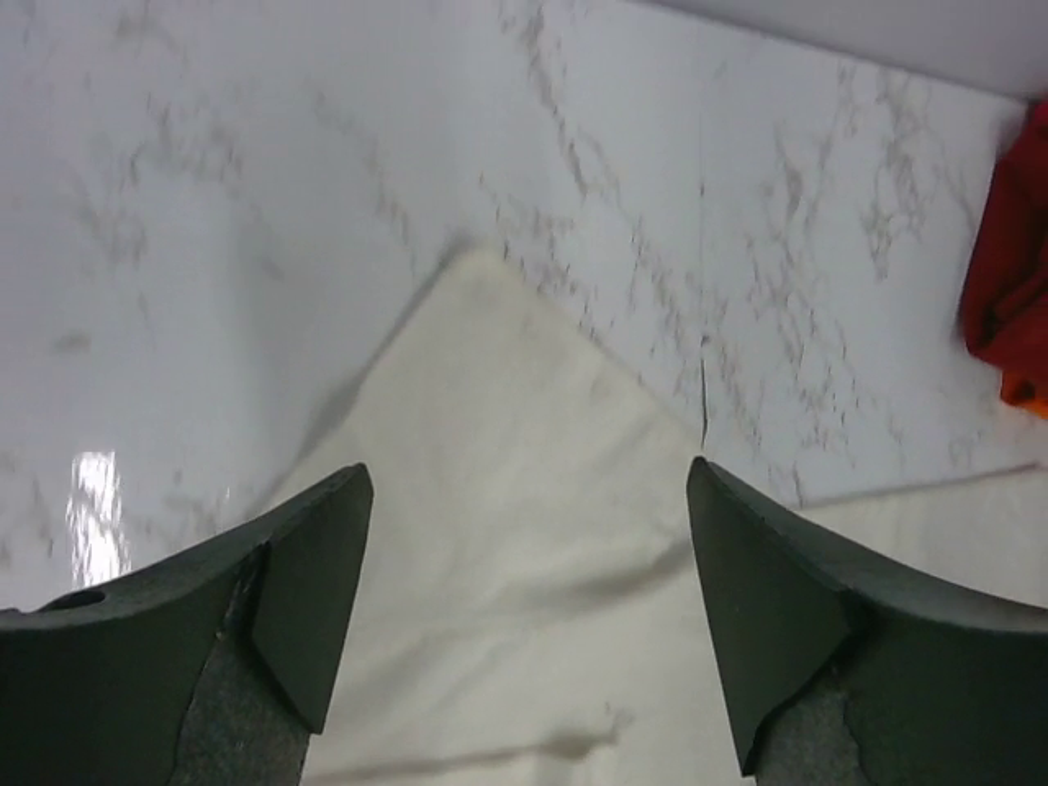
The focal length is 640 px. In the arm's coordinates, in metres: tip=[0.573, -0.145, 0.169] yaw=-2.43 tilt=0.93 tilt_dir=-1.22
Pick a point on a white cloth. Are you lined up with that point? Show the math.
White cloth: at (529, 647)
Going straight down, the gripper lands at: (383, 429)
Offset right in the picture ≈ 0.074 m
Offset up in the picture ≈ -0.114 m
Picture right, in the arm's axes = (cos(yaw), sin(yaw)) = (cos(-2.43), sin(-2.43)) = (-0.757, -0.653)
Picture up, in the arm's axes = (-sin(yaw), cos(yaw)) = (0.653, -0.757)
Move = offset right · picture right + offset up · picture up = 0.074 · (-0.757, -0.653) + (-0.114) · (0.653, -0.757) = (-0.130, 0.038) m
New position = tip + move = (0.573, -0.145) + (-0.130, 0.038) = (0.443, -0.107) m
Length of the move = √((-0.130)² + 0.038²) = 0.135 m
Lined up (within 0.02 m)? 0.135 ≥ 0.02, so no
